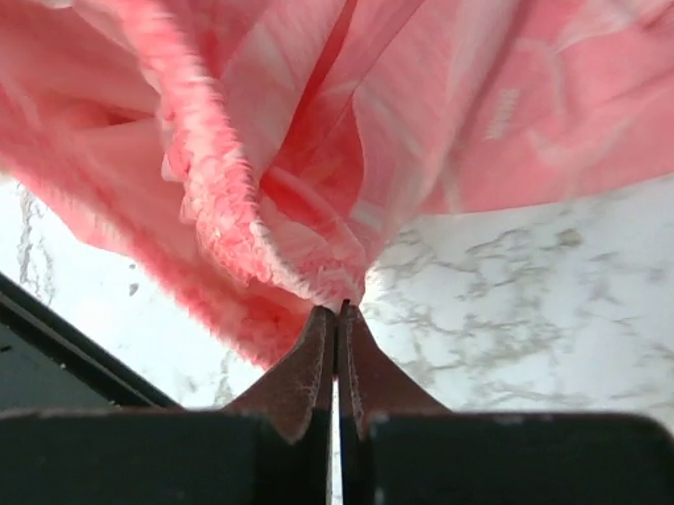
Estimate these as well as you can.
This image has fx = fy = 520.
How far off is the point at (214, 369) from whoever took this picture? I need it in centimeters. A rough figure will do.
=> 32 cm
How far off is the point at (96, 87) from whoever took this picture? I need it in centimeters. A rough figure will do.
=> 22 cm
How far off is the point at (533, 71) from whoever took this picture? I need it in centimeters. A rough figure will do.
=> 24 cm
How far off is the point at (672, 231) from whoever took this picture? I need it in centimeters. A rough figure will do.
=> 26 cm
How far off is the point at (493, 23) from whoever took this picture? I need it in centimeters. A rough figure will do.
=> 22 cm
